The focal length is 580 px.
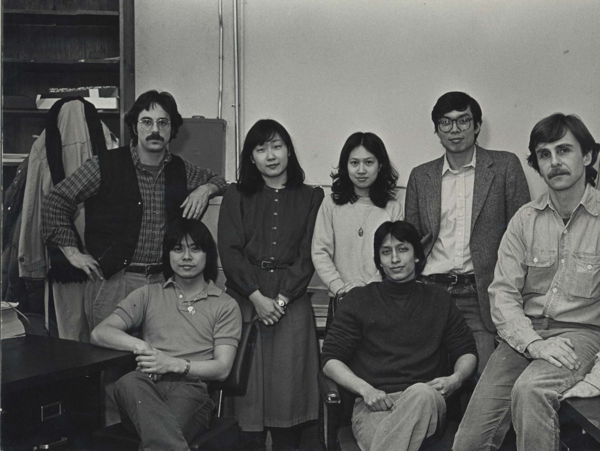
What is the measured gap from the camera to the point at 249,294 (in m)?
2.49

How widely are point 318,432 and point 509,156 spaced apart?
1410mm

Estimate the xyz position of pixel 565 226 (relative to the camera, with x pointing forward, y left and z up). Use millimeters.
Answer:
(2121, -976, -6)

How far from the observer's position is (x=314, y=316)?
103 inches

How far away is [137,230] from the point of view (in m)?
2.55

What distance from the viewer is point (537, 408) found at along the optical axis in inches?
72.6

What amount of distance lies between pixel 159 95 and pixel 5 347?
1.27m

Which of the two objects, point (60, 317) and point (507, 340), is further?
point (60, 317)

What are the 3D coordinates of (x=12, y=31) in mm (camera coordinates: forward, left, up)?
(2221, 1105, 746)

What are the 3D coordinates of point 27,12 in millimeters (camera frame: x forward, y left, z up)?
(2404, 1136, 888)

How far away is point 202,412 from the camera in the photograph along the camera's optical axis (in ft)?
6.86

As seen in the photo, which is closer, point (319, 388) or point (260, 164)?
point (319, 388)

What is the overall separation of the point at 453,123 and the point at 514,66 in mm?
416

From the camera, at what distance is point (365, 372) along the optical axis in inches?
85.1

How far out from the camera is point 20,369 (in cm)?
181

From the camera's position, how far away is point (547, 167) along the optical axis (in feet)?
7.00

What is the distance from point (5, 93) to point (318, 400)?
1734mm

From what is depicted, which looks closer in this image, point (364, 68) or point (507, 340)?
point (507, 340)

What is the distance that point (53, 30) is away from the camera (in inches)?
106

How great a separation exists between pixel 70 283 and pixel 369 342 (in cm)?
137

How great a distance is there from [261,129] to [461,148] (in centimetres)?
89
